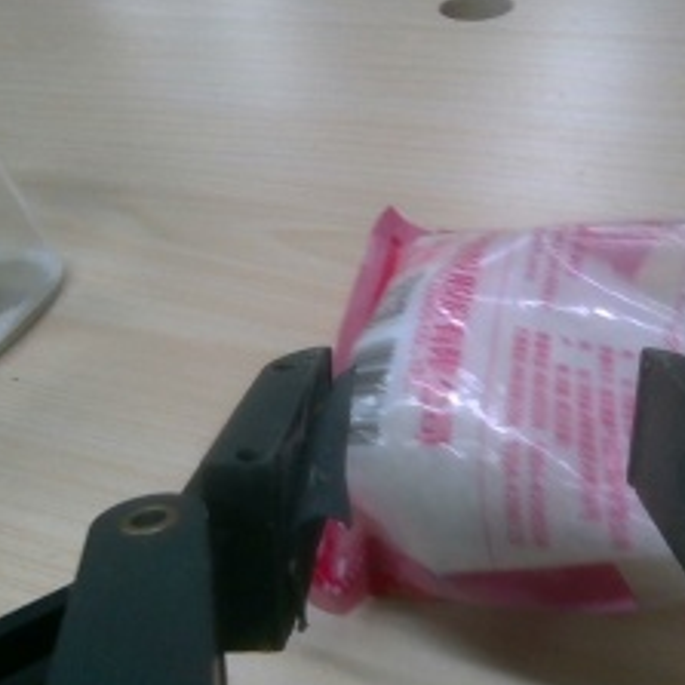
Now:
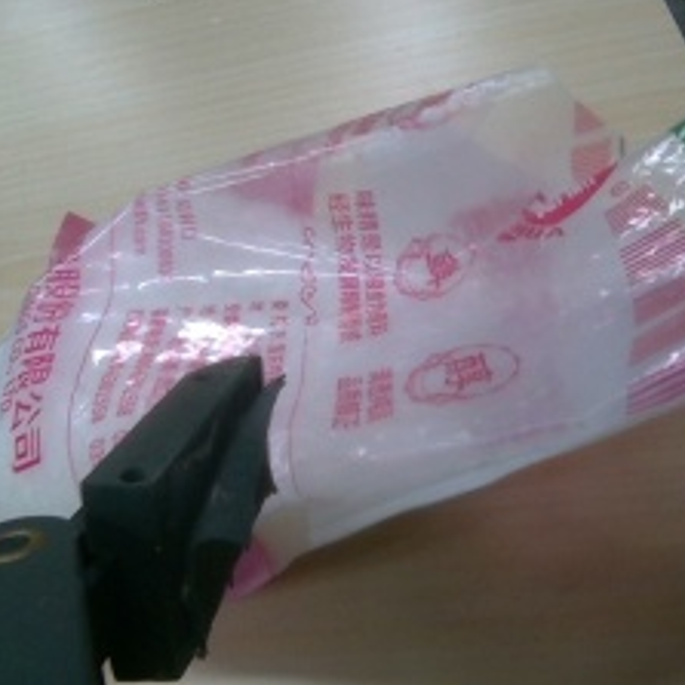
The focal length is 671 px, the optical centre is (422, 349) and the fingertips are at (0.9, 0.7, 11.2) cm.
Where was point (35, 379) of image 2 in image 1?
[444, 368]
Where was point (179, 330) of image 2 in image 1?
[561, 357]
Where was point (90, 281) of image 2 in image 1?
[482, 290]
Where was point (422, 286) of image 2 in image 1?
out of view
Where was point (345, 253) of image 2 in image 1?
out of view
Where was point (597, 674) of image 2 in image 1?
out of view
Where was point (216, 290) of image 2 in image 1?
[590, 328]
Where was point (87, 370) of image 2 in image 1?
[492, 374]
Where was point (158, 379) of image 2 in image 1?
[554, 399]
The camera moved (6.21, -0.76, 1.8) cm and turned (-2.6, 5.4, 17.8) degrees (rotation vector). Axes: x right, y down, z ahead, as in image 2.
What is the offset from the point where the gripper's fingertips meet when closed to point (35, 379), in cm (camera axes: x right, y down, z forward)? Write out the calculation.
In image 1: (444, 368)
Lens distortion: small
Without the rotation = (444, 368) rotated by (2.6, -5.4, -17.8) degrees = (382, 340)
Shift in x = 382 − 35 = 347 px
Pixels from centre = 382 − 422 = -40 px
Depth = (focal length × move right − pixels from centre × move ahead) / shift = (671 × 6.21 − (-40) × 1.8) / 347 = (4166.91 − (-72)) / 347 = 4238.91 / 347 = 12.2 cm
Right of the camera = (x − centre x) × depth / focal length = (35 − 422) × 12.2 / 671 = -7.0 cm
Down from the camera = (y − centre y) × depth / focal length = (379 − 349) × 12.2 / 671 = 0.5 cm
Offset = (right, down, depth) − fingertips = (-7.0, 0.5, 12.2) − (0.9, 0.7, 11.2) = (-7.9, -0.2, 1.0) cm
Between the fingers? no
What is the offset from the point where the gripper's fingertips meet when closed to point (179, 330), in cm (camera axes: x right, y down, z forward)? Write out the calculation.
In image 1: (561, 357)
Lens distortion: small
Without the rotation = (561, 357) rotated by (2.6, -5.4, -17.8) degrees = (488, 294)
Shift in x = 488 − 179 = 309 px
Pixels from centre = 488 − 422 = 66 px
Depth = (focal length × move right − pixels from centre × move ahead) / shift = (671 × 6.21 − 66 × 1.8) / 309 = (4166.91 − 118.8) / 309 = 4048.11 / 309 = 13.1 cm
Right of the camera = (x − centre x) × depth / focal length = (179 − 422) × 13.1 / 671 = -4.7 cm
Down from the camera = (y − centre y) × depth / focal length = (330 − 349) × 13.1 / 671 = -0.4 cm
Offset = (right, down, depth) − fingertips = (-4.7, -0.4, 13.1) − (0.9, 0.7, 11.2) = (-5.6, -1.1, 1.9) cm
Between the fingers? no
